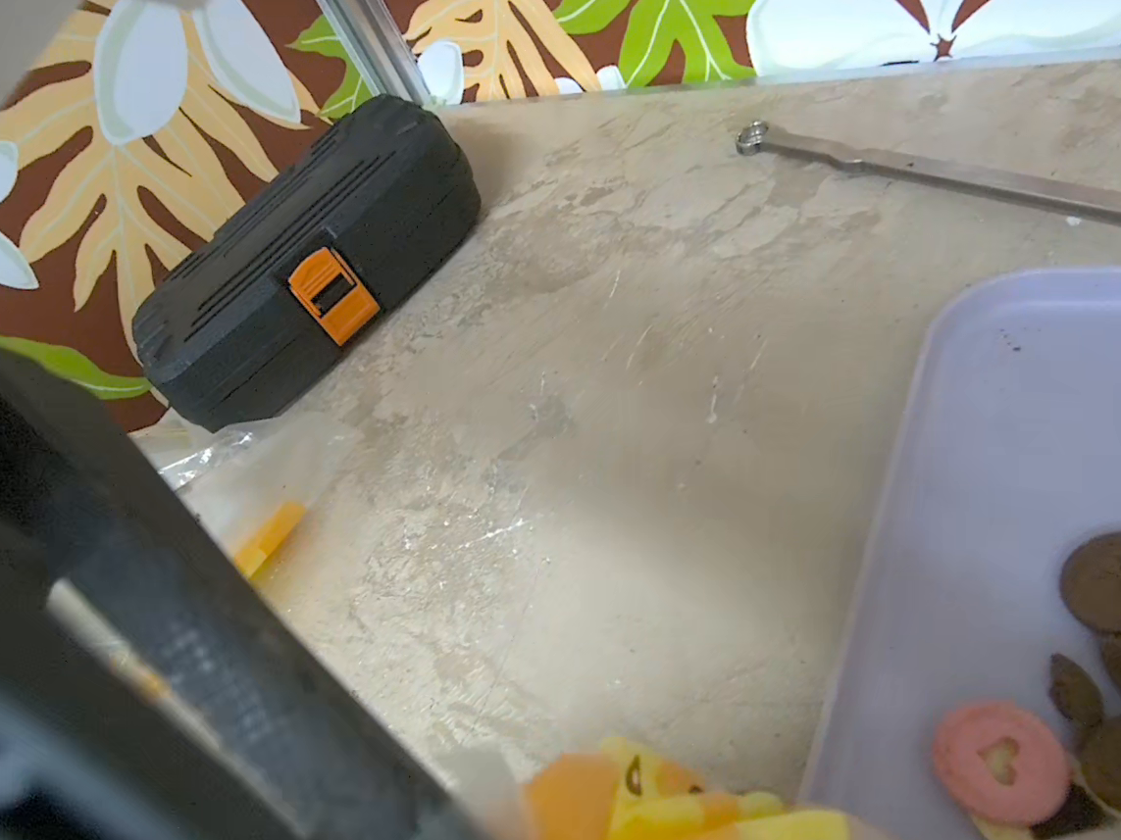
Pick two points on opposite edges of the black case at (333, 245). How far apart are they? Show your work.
True size ≈ 23.5 cm
Endpoints: (165, 397), (452, 140)
Size in the image = √((452 − 165)² + (397 − 140)²) = 385 px
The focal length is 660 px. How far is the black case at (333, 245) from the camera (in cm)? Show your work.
Depth = focal length × true size / size in the image = 660 × 23.5 / 385 = 40.3 cm
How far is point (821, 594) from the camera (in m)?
0.231
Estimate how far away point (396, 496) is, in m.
0.355
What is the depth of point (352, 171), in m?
0.429
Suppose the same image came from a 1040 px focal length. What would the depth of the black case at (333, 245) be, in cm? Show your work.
Depth = focal length × true size / size in the image = 1040 × 23.5 / 385 = 63.5 cm
